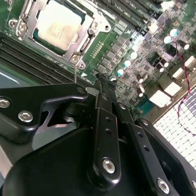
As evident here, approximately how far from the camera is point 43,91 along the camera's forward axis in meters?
0.09

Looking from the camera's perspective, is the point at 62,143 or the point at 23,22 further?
the point at 23,22

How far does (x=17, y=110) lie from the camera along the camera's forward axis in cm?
7.1

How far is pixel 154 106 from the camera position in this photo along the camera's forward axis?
0.23 meters

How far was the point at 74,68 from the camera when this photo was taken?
21.3 centimetres

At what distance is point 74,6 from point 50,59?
70mm

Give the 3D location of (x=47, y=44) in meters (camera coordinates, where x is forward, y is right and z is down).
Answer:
(0.192, -0.061, -0.065)

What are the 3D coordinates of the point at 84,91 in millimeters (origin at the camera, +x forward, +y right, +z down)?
(113, -10, -4)

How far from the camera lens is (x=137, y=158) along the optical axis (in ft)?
0.25

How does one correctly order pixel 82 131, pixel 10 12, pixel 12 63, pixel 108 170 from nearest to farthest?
pixel 108 170, pixel 82 131, pixel 10 12, pixel 12 63

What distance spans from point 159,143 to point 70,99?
0.203ft

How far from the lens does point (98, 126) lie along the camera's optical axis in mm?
82

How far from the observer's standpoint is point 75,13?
0.561 feet

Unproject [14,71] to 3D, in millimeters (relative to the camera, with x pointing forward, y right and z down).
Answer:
(212, -112, -36)

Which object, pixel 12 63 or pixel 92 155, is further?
pixel 12 63

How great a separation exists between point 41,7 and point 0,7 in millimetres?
49

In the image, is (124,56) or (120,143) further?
(124,56)

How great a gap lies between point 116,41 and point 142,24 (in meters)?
0.03

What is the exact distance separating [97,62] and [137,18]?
0.07 m

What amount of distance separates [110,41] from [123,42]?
16mm

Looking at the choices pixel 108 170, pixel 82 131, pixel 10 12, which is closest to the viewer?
pixel 108 170

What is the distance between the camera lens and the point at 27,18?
0.18 metres

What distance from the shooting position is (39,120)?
7.2 cm
